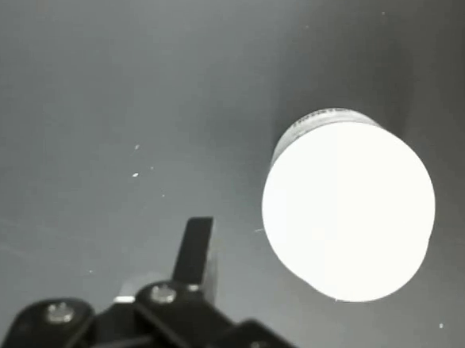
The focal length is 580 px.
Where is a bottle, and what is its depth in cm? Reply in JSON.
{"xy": [349, 210], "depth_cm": 17.4}
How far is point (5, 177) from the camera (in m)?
0.271
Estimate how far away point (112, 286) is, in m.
0.279
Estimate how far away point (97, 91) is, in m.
0.261
